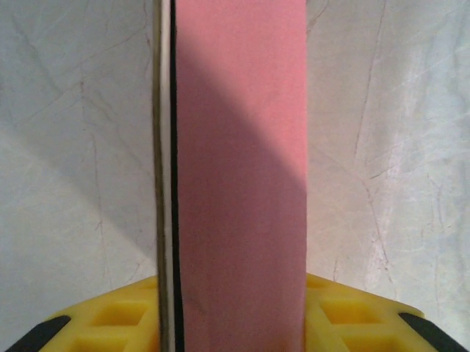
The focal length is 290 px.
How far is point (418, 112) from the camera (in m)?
0.173
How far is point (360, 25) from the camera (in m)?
0.174
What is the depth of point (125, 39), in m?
0.190
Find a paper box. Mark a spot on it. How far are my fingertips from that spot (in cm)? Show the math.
Where the fingertips would meet: at (233, 286), depth ≈ 9.3 cm
Paper box: at (239, 176), depth ≈ 5.7 cm
Forward = object depth − fingertip depth = 5.7 − 9.3 = -3.6 cm
Right of the fingertips ≈ 0.1 cm
Down from the fingertips ≈ -3.5 cm
Distance = √(forward² + right² + down²) = √((-3.6)² + 0.1² + (-3.5)²) = 5.0 cm
